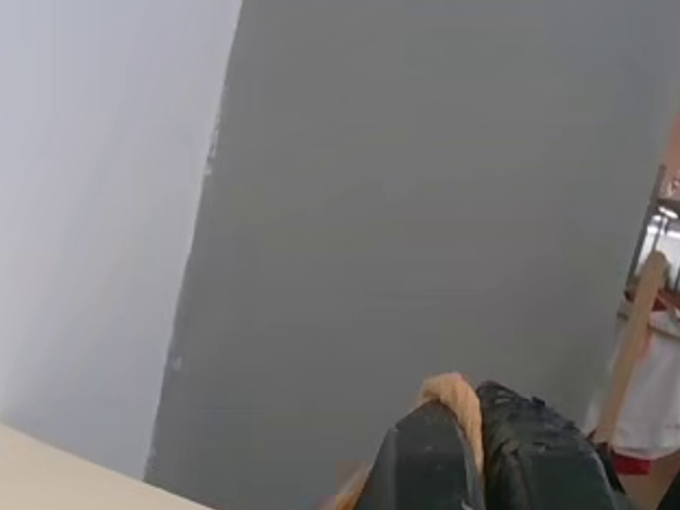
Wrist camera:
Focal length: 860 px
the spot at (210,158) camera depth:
103.4 cm
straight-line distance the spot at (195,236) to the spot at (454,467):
99.2 cm
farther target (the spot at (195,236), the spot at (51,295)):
the spot at (195,236)
